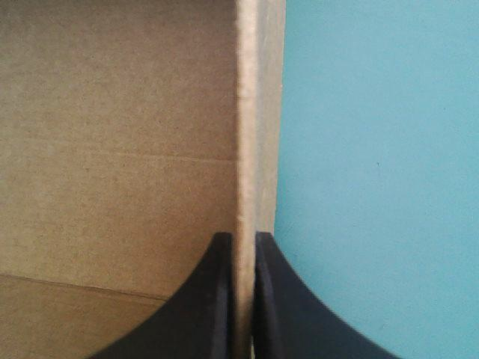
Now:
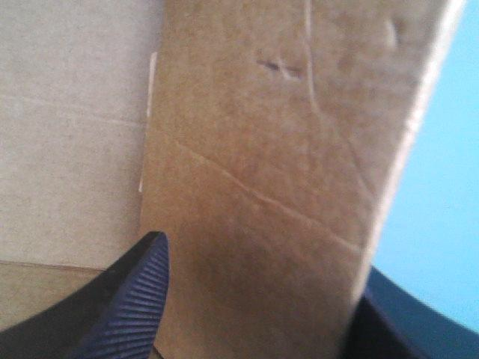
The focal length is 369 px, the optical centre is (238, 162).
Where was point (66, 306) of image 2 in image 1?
on the gripper
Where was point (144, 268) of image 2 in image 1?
on the gripper
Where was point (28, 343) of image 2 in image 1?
on the gripper
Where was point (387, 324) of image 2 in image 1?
on the gripper
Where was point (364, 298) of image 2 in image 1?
on the gripper
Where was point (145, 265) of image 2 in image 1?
on the gripper
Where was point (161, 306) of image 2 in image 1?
on the gripper
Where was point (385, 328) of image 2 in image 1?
on the gripper
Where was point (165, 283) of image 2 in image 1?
on the gripper
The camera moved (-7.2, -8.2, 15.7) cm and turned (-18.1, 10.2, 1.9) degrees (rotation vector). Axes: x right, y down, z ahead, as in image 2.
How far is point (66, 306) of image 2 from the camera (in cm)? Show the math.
Same point in image 1: it moves with the camera, so can't triangulate
Depth by eye ≈ 7.6 cm
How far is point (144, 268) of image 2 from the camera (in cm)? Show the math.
Same point in image 1: it moves with the camera, so can't triangulate
Depth by eye ≈ 9.5 cm
